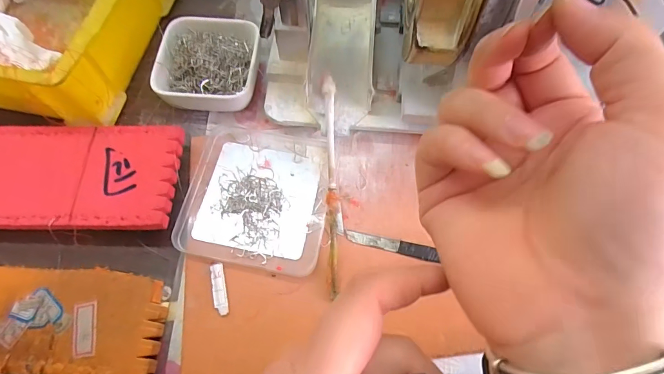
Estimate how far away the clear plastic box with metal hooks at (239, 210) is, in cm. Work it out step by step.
Edges: (182, 203), (324, 232)
Physical size ≈ 11.2 cm
Size in pixels = √((324 − 182)² + (232 − 203)²) = 145 px
Focal length ≈ 380 px
Depth = focal length × physical size ÷ size in pixels = 380 × 11.2 ÷ 145 = 29.4 cm
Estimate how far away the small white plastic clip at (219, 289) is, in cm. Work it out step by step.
Edges: (215, 262), (223, 316)
Physical size ≈ 3.8 cm
Size in pixels = √((223 − 215)² + (316 − 262)²) = 55 px
Depth = focal length × physical size ÷ size in pixels = 380 × 3.8 ÷ 55 = 26.3 cm
